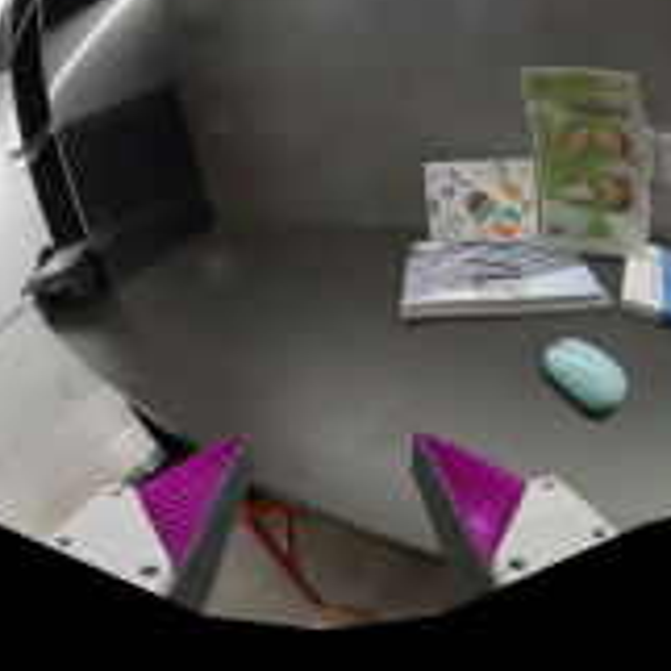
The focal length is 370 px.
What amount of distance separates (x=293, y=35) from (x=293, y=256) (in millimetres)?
509

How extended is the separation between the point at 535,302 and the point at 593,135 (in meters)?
0.300

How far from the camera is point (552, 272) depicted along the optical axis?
47.6cm

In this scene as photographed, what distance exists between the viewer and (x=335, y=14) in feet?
1.712

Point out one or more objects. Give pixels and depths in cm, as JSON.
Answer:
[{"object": "dark grey table", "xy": [314, 314], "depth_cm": 53.4}, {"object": "pale teal mouse", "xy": [589, 373], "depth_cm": 28.6}, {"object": "illustrated card", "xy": [589, 147], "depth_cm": 40.8}, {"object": "dark monitor", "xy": [114, 168], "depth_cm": 73.9}, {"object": "flat booklet", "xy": [502, 277], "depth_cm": 49.5}]

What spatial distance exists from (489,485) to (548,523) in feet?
0.108

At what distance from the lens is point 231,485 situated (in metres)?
0.125

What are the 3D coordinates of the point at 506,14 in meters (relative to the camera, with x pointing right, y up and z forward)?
(0.309, 0.539, 0.379)

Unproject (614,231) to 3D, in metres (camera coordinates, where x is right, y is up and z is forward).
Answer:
(0.475, 0.159, 0.457)

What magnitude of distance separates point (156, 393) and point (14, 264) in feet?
4.468

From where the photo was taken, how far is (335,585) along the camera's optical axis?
3.233 feet

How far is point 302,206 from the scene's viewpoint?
2.834 ft

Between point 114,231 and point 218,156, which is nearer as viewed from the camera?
point 114,231

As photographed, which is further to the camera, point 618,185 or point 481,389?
point 618,185

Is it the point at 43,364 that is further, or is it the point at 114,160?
the point at 43,364

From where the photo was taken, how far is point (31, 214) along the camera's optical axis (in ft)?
3.607

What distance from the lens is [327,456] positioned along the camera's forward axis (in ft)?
1.068

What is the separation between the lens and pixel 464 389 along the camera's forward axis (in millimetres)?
359
